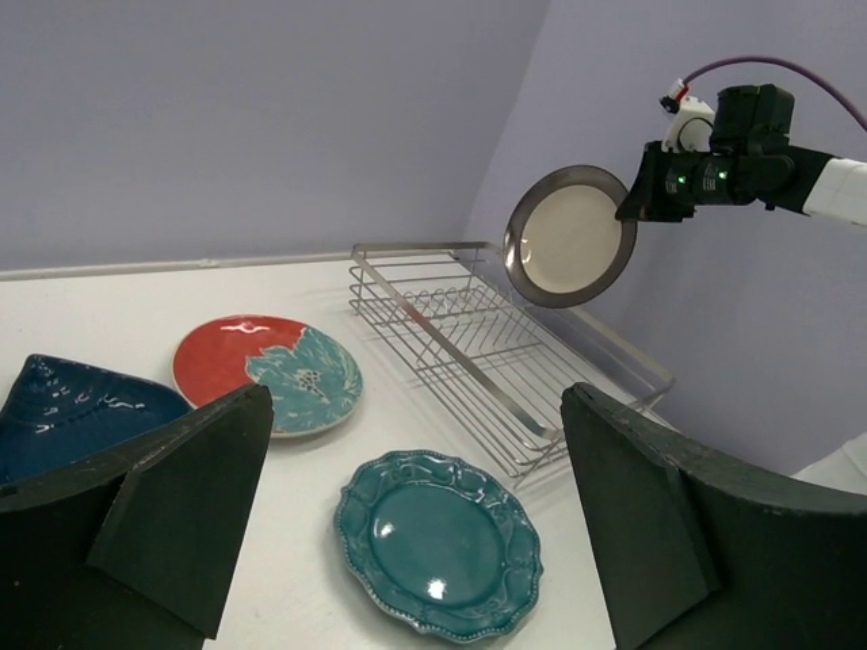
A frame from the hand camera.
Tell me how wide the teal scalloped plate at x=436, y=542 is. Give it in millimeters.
That'd be about 202 mm.
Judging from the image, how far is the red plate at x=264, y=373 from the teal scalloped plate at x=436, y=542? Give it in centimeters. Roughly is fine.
Around 27 cm.
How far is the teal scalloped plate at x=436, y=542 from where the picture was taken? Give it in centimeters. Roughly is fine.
Approximately 50 cm.
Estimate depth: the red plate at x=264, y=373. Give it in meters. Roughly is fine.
It's roughly 0.61 m from the lens.
